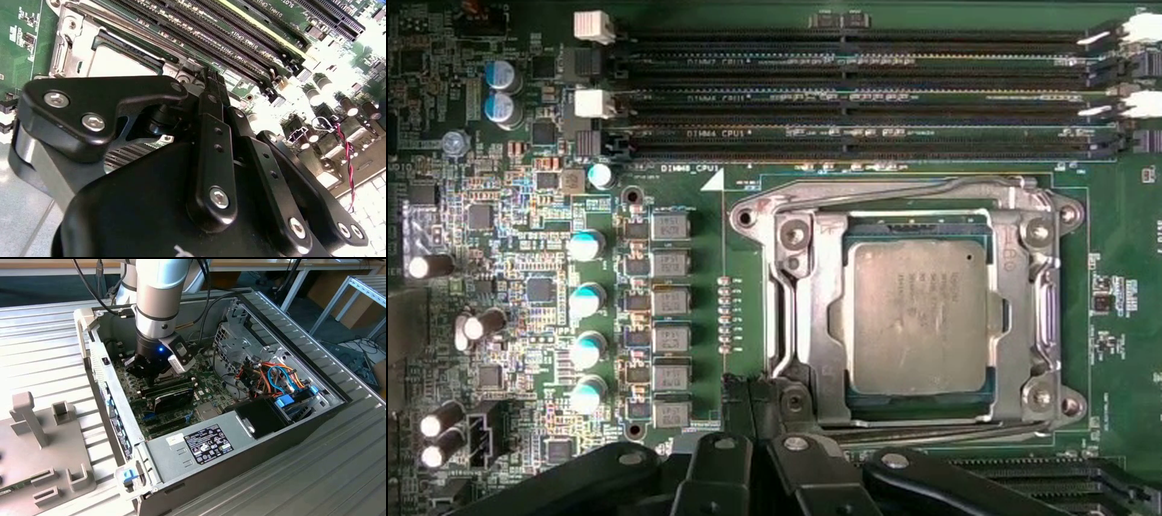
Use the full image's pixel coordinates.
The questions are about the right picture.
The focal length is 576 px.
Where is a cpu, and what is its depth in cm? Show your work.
Position in the image: (916, 319)
Endpoints: (914, 239), (914, 394)
Span in pixels = 394 − 239 = 155 px
Physical span ≈ 4.3 cm
Distance = focal length × physical span / span in pixels = 576 × 4.3 / 155 = 16.0 cm
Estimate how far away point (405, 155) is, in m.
0.164
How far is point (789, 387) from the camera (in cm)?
16.1
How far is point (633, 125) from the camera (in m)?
0.162
